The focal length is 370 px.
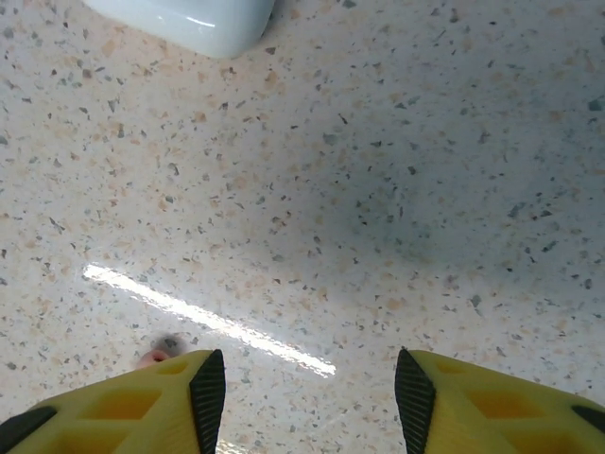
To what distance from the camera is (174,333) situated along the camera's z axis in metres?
0.138

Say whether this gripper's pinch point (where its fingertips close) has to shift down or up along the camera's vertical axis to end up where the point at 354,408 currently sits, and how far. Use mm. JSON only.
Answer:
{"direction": "down", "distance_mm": 31}

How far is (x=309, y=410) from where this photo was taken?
13.9 centimetres

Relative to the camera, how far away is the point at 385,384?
0.133 meters

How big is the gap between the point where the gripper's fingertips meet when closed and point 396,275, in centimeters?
4.7

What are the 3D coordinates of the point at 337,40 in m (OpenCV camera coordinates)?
(0.010, -0.057, 0.111)

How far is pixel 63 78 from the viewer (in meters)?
0.122

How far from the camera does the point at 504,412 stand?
0.228 feet

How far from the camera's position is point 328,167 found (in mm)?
119

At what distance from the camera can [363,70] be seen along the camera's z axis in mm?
112

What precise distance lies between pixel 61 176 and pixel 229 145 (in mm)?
62

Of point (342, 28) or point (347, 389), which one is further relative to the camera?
point (347, 389)

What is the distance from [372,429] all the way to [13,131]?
0.550 feet

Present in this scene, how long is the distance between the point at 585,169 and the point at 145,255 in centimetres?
14.6

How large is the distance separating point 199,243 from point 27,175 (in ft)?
0.219

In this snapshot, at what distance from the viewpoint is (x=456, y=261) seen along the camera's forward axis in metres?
0.121

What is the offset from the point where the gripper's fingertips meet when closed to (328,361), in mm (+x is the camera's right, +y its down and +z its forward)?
(8, 13, 40)

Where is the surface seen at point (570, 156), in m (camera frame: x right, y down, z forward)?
(0.080, -0.022, 0.110)

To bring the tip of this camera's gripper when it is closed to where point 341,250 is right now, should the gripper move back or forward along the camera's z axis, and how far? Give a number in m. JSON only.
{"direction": "forward", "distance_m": 0.031}

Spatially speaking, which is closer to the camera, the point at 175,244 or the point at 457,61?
the point at 457,61

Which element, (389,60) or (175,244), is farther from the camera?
(175,244)

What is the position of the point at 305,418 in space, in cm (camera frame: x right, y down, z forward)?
(0.1, 7.1, 14.0)

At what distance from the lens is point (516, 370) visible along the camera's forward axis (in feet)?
0.415

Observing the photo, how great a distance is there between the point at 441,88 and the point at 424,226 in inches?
1.67

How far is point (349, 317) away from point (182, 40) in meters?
0.100
